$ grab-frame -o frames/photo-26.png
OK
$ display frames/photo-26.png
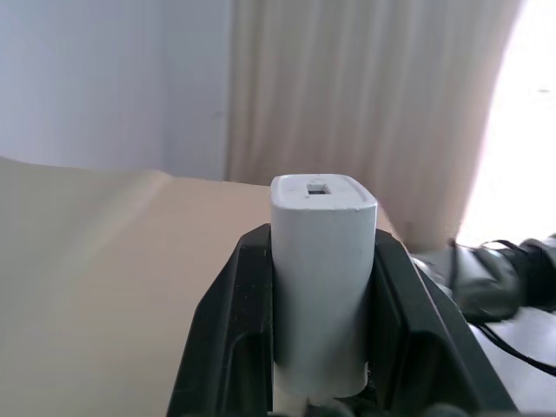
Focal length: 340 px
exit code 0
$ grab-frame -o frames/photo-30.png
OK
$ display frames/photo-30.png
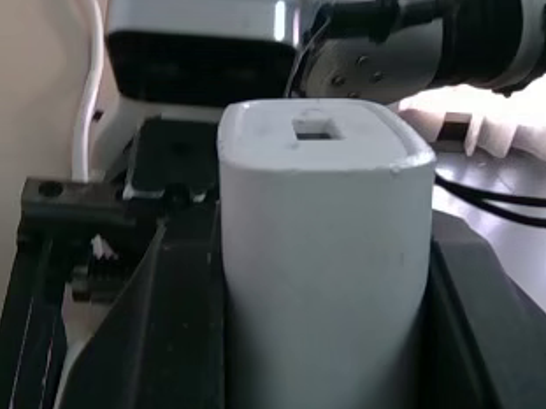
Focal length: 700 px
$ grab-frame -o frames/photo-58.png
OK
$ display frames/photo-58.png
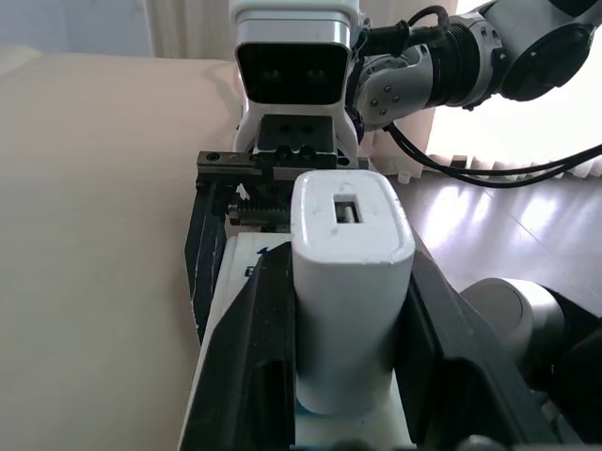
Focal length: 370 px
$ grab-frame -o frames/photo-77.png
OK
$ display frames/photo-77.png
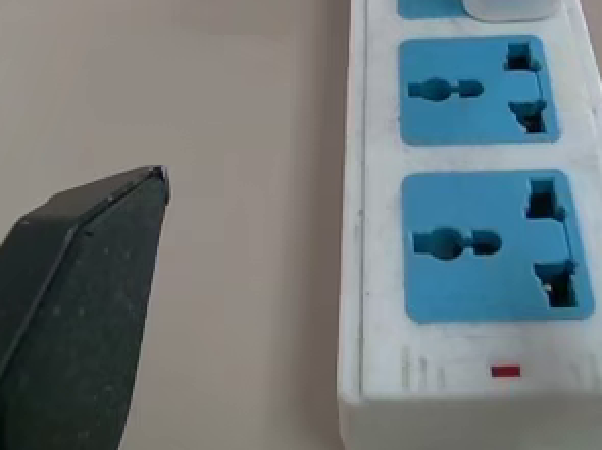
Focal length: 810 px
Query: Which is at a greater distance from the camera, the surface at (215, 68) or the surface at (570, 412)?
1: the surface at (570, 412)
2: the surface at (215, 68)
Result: 2
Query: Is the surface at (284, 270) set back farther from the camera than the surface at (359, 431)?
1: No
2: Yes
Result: 2
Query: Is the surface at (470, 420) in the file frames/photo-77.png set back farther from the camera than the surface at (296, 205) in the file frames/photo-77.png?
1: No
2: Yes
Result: 1
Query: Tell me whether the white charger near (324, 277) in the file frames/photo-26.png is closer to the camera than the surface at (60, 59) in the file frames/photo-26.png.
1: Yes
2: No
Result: 1
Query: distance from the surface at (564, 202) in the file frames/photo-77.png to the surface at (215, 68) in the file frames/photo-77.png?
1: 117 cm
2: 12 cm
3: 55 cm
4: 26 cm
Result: 2
